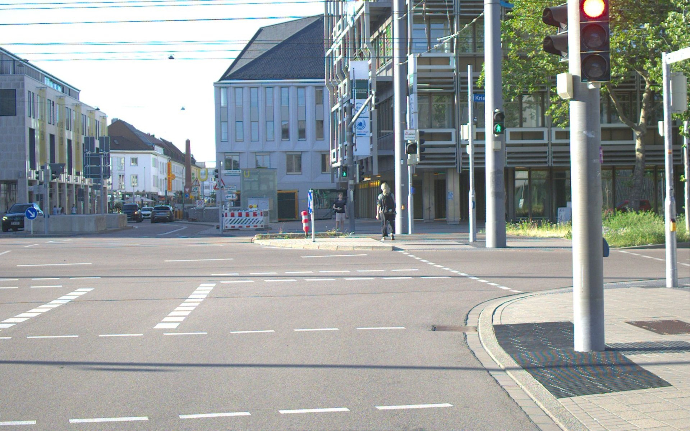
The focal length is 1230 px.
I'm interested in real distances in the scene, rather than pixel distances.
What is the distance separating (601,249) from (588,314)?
14095 mm

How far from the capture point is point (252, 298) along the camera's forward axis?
1779 cm

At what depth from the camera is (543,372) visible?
10.3 meters

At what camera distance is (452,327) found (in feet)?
45.2

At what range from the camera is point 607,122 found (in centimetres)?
6639

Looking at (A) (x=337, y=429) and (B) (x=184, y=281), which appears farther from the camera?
(B) (x=184, y=281)

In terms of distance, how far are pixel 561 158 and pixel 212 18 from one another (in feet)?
110

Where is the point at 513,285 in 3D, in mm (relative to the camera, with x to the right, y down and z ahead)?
(2737, 1187, 19737)

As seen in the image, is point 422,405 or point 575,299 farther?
point 575,299

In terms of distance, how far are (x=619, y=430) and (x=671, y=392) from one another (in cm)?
122

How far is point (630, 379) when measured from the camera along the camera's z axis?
32.2 ft

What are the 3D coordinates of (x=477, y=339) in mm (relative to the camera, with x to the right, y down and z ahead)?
(1385, 1320, 12698)

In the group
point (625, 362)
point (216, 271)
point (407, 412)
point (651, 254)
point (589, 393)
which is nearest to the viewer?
point (407, 412)

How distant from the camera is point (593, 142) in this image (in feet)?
222

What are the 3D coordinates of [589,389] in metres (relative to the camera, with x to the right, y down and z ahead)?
(1.87, 1.34, 9.33)

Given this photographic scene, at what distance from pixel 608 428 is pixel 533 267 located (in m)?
15.9

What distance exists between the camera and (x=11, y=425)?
8056mm

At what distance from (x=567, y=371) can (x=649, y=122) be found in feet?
192

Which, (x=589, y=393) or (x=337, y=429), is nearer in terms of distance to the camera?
(x=337, y=429)

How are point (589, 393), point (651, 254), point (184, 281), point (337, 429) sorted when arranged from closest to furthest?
point (337, 429) → point (589, 393) → point (184, 281) → point (651, 254)

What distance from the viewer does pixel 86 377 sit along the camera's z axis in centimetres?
1015

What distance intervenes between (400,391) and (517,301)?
781 cm

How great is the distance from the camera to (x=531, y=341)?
1241cm
